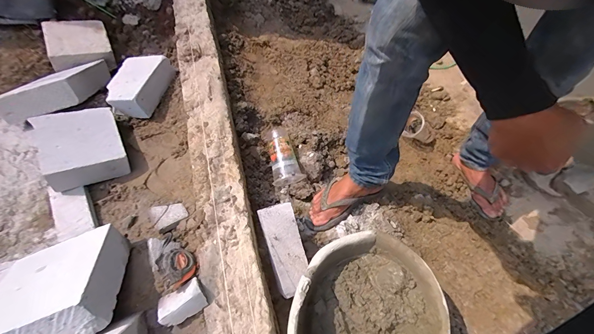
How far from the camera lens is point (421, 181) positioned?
878mm

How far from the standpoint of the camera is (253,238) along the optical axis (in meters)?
0.595

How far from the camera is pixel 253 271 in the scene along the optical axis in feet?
1.839

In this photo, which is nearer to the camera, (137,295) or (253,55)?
(137,295)

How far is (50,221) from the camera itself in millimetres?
665

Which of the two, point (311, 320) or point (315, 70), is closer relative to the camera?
point (311, 320)

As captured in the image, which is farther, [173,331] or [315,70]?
[315,70]

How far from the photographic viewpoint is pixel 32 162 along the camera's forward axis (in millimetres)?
703

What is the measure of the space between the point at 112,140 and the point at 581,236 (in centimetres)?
129.8

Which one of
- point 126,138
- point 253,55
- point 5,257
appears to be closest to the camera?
point 5,257

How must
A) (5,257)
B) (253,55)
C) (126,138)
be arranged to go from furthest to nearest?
(253,55) > (126,138) > (5,257)

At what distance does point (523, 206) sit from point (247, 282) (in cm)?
88.0

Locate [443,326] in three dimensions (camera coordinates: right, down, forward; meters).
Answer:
(0.235, 0.257, 0.462)

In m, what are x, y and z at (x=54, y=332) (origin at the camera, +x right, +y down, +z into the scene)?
(-0.365, 0.250, 0.432)

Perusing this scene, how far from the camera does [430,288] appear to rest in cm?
50.0

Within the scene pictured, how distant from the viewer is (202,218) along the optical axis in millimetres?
623

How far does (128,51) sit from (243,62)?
0.505m

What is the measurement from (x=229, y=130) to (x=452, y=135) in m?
0.806

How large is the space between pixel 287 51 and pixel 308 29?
0.282 m

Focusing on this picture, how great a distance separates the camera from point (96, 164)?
650mm

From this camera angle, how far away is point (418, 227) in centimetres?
75.9

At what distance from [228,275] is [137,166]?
395 millimetres

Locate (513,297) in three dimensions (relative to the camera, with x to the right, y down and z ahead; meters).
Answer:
(0.523, 0.315, 0.692)
